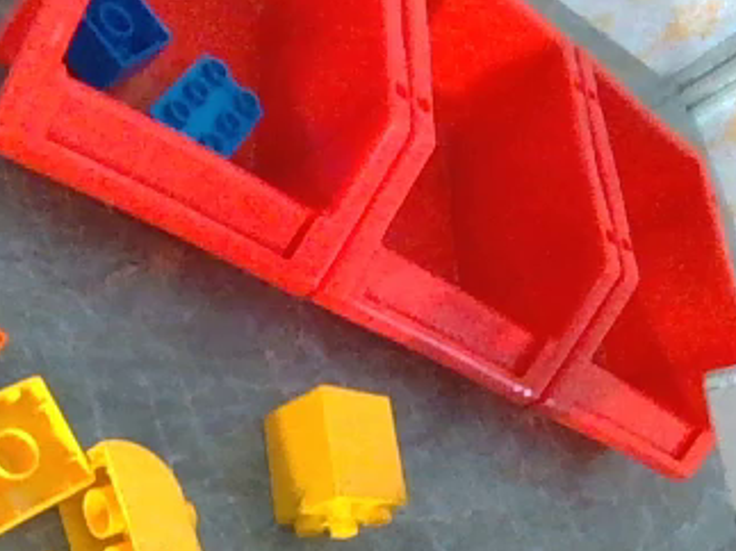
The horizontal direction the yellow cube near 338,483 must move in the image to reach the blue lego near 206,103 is left.
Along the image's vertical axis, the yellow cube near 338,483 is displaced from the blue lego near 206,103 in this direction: down.
